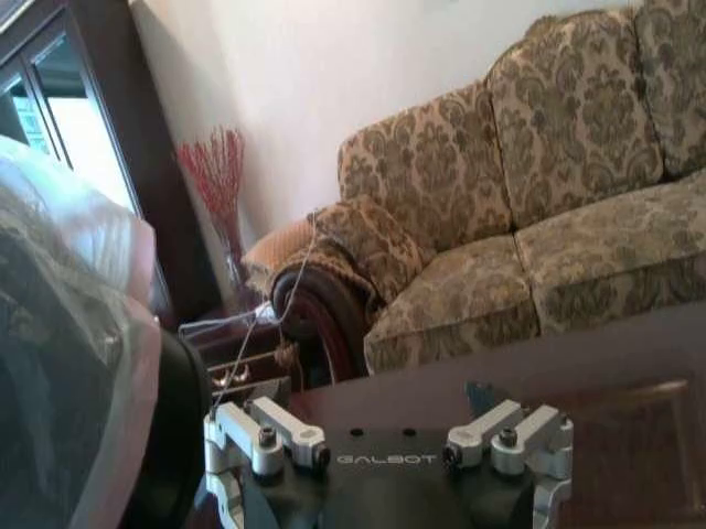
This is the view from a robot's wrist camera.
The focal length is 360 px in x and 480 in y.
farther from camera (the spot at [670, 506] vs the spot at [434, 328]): spot at [434, 328]
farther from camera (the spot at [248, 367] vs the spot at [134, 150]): spot at [134, 150]
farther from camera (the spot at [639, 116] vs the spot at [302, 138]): spot at [302, 138]
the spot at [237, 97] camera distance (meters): 2.21
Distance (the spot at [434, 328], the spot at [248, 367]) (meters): 0.81
